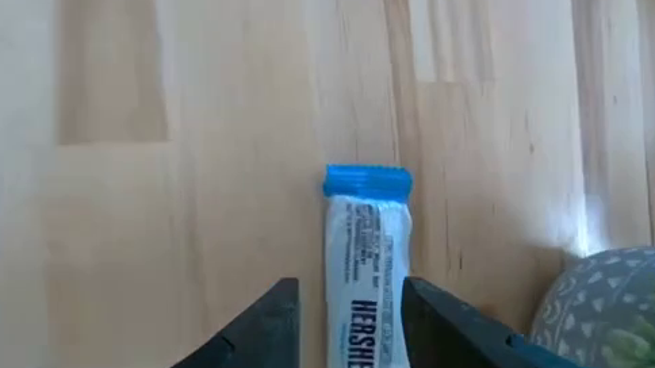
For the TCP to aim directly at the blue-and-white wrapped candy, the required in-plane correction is 0.01 m right and 0.02 m down.
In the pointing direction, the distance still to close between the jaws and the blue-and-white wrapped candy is 0.03 m.
